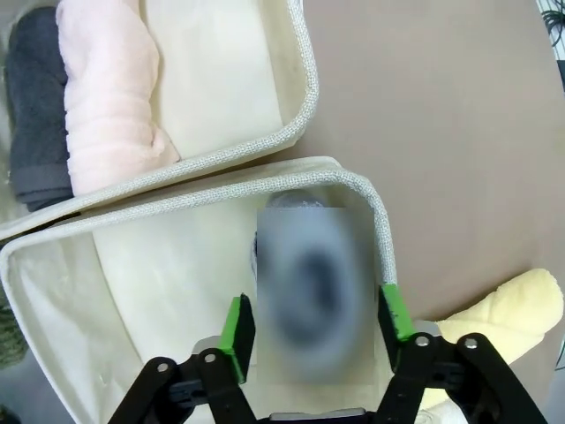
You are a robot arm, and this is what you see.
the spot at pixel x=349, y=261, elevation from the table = 14.6 centimeters
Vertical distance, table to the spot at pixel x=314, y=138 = 0.0 centimeters
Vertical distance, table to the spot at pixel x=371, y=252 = 13.9 centimeters
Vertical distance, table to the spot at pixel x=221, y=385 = 21.9 centimeters
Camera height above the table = 29.3 centimeters
